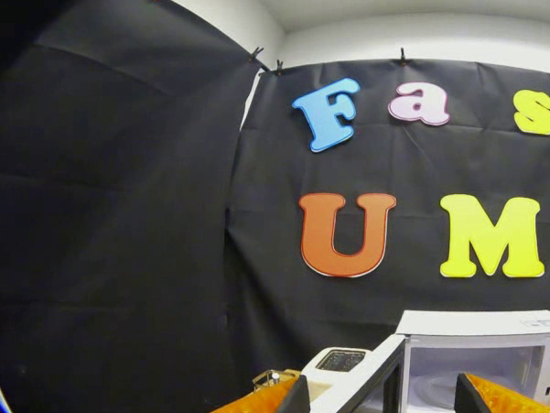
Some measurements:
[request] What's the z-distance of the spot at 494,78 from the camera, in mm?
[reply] 828 millimetres
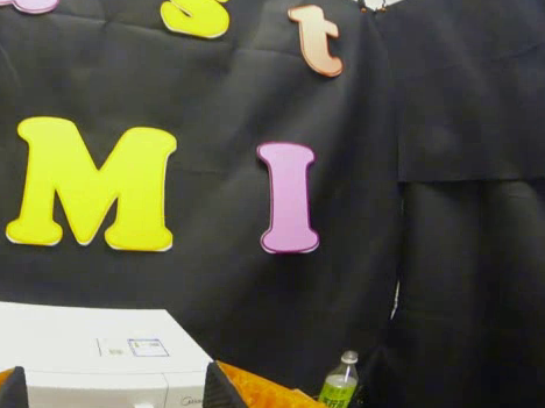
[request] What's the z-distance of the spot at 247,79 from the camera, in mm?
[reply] 862 millimetres
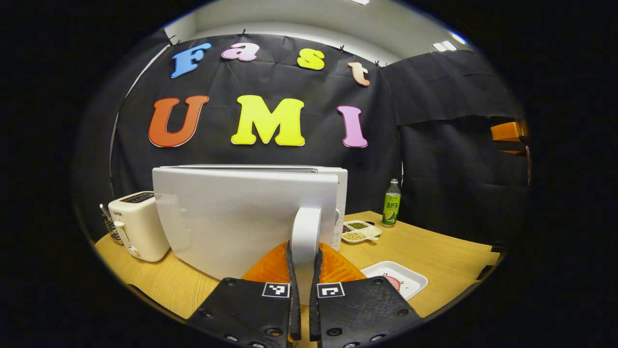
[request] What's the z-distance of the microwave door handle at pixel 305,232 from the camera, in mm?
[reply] 112 millimetres
